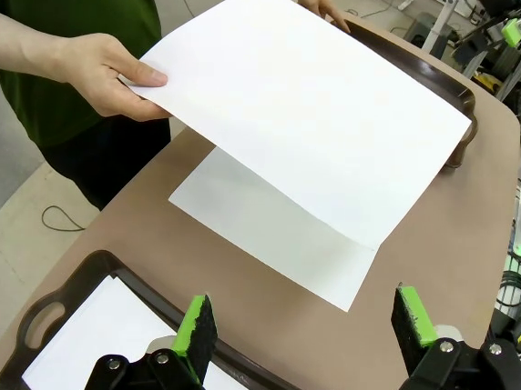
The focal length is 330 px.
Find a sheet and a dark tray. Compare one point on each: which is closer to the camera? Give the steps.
Sheet: at (223, 195), depth ≈ 47.3 cm
Dark tray: at (101, 265), depth ≈ 37.1 cm
Compare the depths: 37.1 < 47.3
Answer: dark tray
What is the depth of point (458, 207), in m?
0.536
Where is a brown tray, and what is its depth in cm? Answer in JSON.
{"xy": [439, 83], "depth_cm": 69.1}
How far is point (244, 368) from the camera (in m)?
0.353
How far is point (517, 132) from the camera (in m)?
0.694
